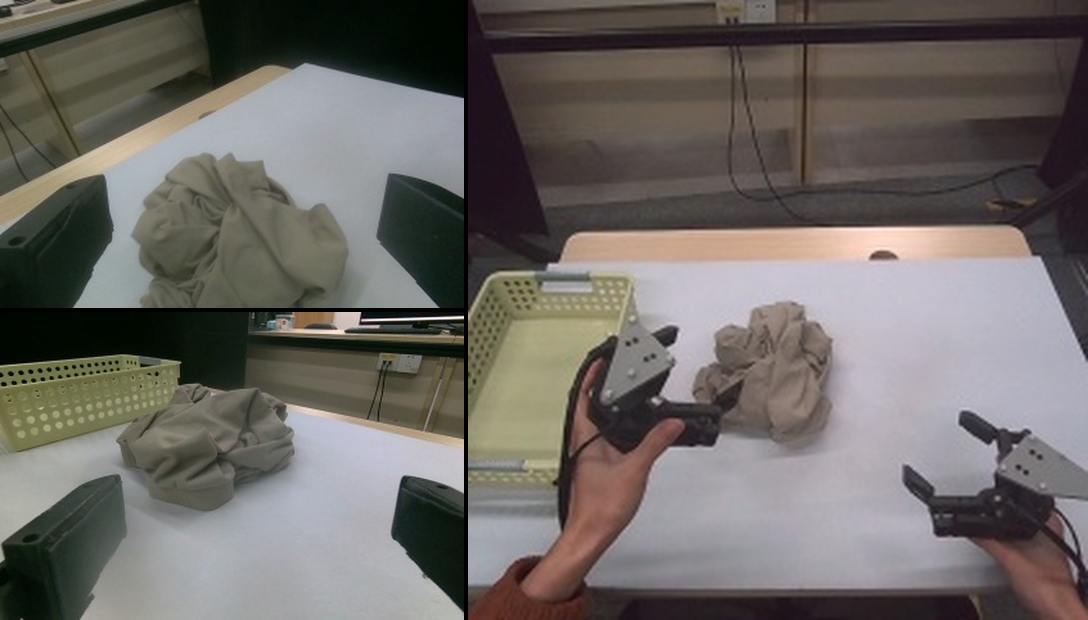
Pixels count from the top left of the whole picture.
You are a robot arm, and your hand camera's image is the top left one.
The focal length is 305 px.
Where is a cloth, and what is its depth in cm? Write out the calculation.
Location: (235, 245)
Opposite edges: (139, 244), (346, 244)
Apparent size = 346 - 139 = 207 px
True size ≈ 15.4 cm
Depth = focal length * true size / apparent size = 305 * 15.4 / 207 = 22.7 cm
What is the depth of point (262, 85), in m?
0.632
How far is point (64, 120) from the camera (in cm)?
145.6
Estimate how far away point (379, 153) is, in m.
0.390
